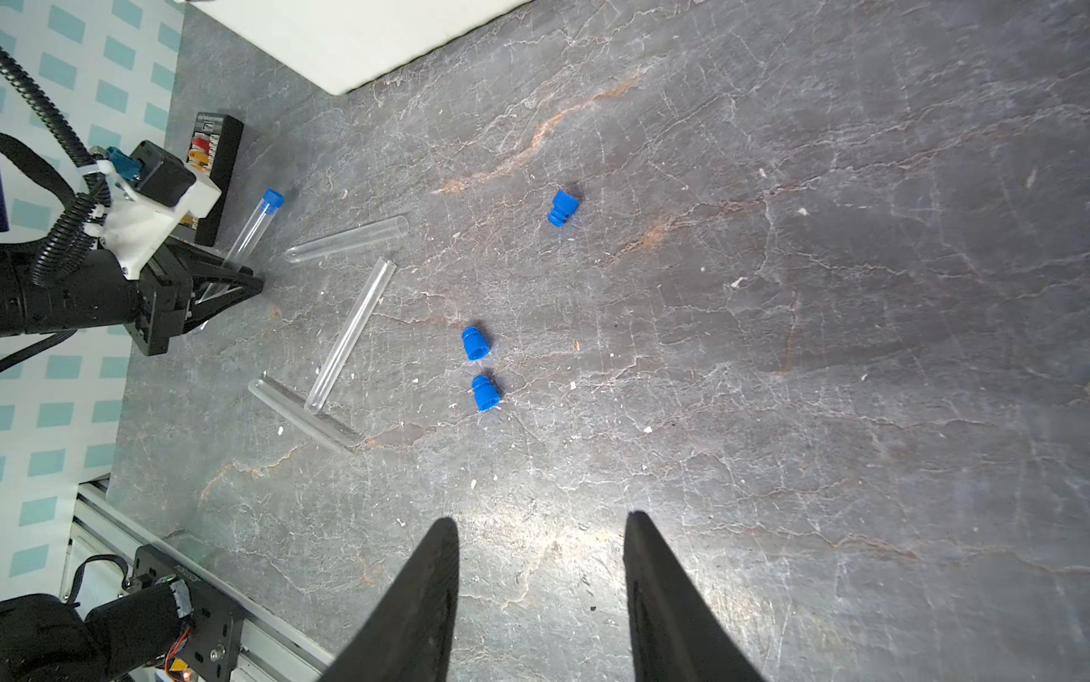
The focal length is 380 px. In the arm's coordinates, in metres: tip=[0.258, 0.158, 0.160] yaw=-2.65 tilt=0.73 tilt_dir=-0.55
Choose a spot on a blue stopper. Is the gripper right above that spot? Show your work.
Blue stopper: pixel (486, 394)
Going straight down, the gripper lands at: (641, 458)
Offset right in the image ≈ -0.104 m
Offset up in the image ≈ 0.035 m
Image right, in the arm's axes = (cos(yaw), sin(yaw)) = (cos(-2.65), sin(-2.65)) = (-0.882, -0.472)
Image up, in the arm's axes = (-sin(yaw), cos(yaw)) = (0.472, -0.882)
Move = offset right · image right + offset up · image up = -0.104 · (-0.882, -0.472) + 0.035 · (0.472, -0.882) = (0.108, 0.018) m
New position = tip + move = (0.258, 0.158) + (0.108, 0.018) = (0.366, 0.176) m
Length of the move = √(0.108² + 0.018²) = 0.109 m
Lined up (within 0.02 m)? 0.109 ≥ 0.02, so no
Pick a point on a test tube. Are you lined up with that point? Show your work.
Test tube: pixel (384, 268)
Going straight down, the gripper lands at: (641, 458)
Offset right in the image ≈ -0.211 m
Offset up in the image ≈ 0.134 m
Image right, in the arm's axes = (cos(yaw), sin(yaw)) = (cos(-2.65), sin(-2.65)) = (-0.882, -0.472)
Image up, in the arm's axes = (-sin(yaw), cos(yaw)) = (0.472, -0.882)
Move = offset right · image right + offset up · image up = -0.211 · (-0.882, -0.472) + 0.134 · (0.472, -0.882) = (0.249, -0.019) m
New position = tip + move = (0.258, 0.158) + (0.249, -0.019) = (0.507, 0.139) m
Length of the move = √(0.249² + (-0.019)²) = 0.250 m
Lined up (within 0.02 m)? 0.250 ≥ 0.02, so no
